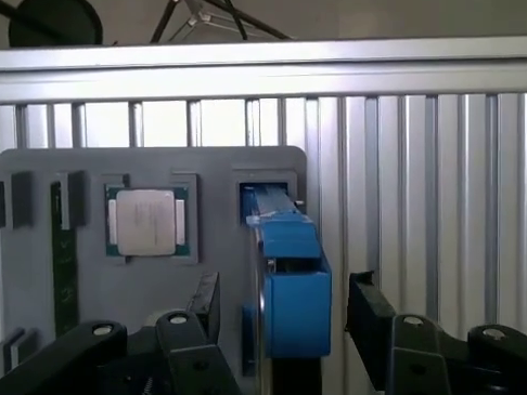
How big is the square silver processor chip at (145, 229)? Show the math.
Actual size ~ 4.2 cm
Edge pixels: (145, 189), (145, 255)
Size in the image = 255 - 189 = 66 px
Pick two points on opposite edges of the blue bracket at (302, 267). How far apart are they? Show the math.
Actual size ~ 2.1 cm
Edge pixels: (263, 274), (326, 264)
Size in the image = sqrt((326 - 263)**2 + (274 - 264)**2) = 64 px
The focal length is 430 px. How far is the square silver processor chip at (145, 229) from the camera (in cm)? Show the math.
Distance from the camera = focal length * actual size / size in the image = 430 * 4.2 / 66 = 27.4 cm
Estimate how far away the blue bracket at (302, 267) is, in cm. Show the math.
Distance from the camera = focal length * actual size / size in the image = 430 * 2.1 / 64 = 14.1 cm
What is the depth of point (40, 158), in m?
0.282
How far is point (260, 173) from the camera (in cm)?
27.1
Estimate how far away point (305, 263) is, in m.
0.139
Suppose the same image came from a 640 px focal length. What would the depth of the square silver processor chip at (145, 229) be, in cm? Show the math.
Distance from the camera = focal length * actual size / size in the image = 640 * 4.2 / 66 = 40.7 cm
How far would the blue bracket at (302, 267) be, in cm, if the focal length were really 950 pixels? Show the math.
Distance from the camera = focal length * actual size / size in the image = 950 * 2.1 / 64 = 31.2 cm
